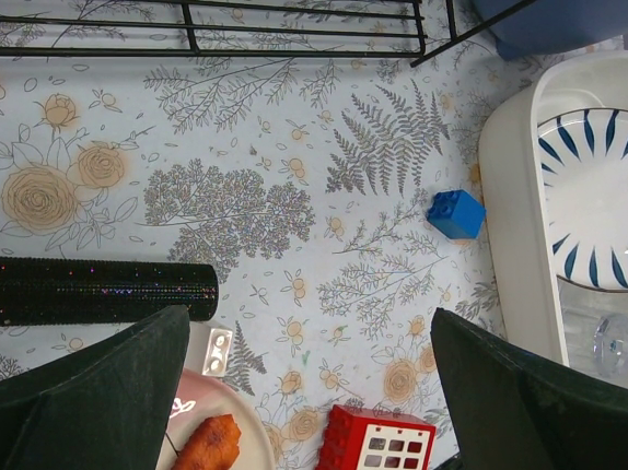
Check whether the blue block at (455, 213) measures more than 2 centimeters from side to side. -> yes
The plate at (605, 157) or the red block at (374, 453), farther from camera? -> the plate
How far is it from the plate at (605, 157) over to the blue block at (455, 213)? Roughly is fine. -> 20 centimeters
